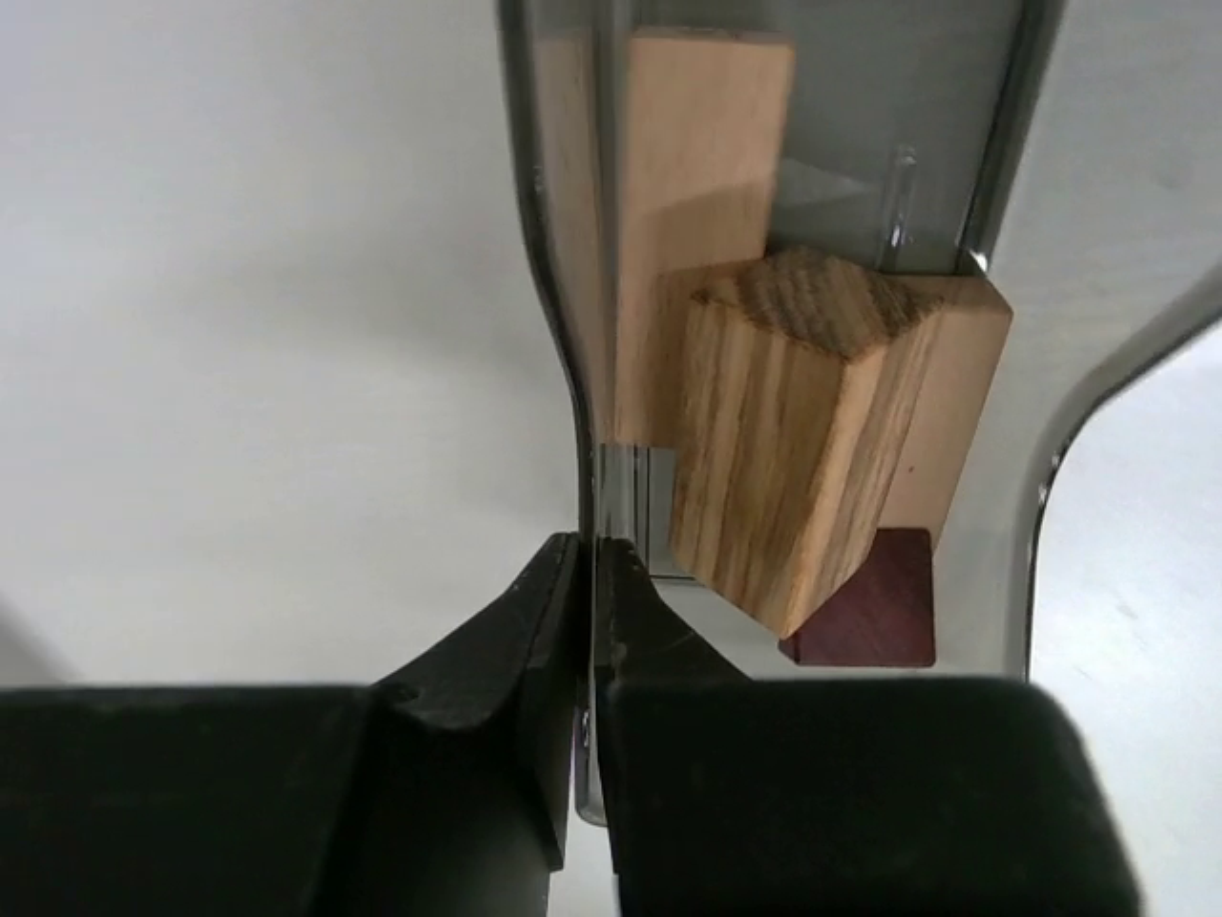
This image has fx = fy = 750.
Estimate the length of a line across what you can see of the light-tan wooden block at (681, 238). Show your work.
Actual span ≈ 2.3 cm
Edge pixels: (620, 233), (764, 246)
Span in the image = √((764 - 620)² + (246 - 233)²) = 145 px
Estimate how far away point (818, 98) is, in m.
0.12
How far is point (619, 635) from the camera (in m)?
0.09
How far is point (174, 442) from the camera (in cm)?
21.1
